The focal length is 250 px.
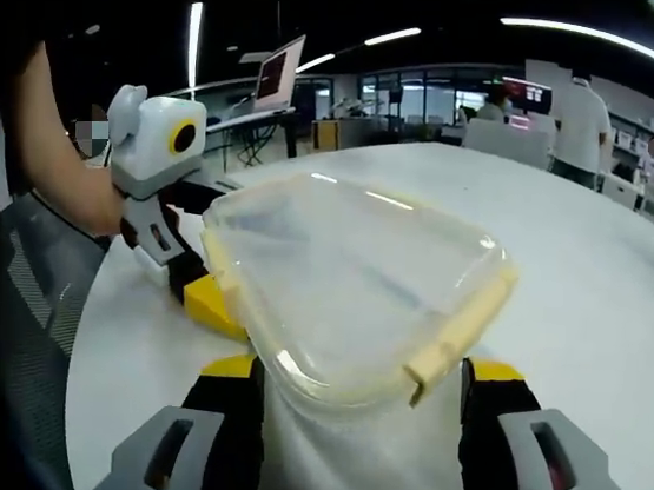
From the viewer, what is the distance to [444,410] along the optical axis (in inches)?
3.76

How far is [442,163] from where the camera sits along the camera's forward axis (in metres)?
0.586

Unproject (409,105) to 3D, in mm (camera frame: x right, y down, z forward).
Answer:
(1785, -3205, 4822)

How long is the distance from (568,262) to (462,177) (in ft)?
1.066

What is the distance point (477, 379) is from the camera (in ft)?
0.228

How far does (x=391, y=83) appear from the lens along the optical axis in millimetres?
4996

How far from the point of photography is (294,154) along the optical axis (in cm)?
89.6

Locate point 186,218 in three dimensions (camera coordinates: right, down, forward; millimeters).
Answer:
(-229, -43, 360)

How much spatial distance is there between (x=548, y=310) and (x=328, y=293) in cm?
17.4

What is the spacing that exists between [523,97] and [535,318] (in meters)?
3.174

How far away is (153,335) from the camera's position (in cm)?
15.4

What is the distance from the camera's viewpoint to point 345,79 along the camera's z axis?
5.337m

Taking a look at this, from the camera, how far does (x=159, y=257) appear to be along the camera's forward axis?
0.432 ft

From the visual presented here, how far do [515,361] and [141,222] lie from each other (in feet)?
0.846

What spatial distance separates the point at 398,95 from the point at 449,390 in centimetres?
547.2

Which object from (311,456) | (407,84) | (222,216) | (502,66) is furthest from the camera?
(407,84)

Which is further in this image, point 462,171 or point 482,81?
point 482,81

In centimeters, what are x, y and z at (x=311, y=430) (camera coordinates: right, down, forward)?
(-1.0, 9.0, 9.7)

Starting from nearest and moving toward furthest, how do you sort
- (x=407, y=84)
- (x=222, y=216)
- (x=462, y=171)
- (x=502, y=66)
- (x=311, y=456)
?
(x=311, y=456) < (x=222, y=216) < (x=462, y=171) < (x=502, y=66) < (x=407, y=84)

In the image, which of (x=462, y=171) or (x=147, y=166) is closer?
(x=147, y=166)

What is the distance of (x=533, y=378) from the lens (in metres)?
0.093

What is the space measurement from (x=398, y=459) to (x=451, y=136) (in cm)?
490.1

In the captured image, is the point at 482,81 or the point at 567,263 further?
the point at 482,81
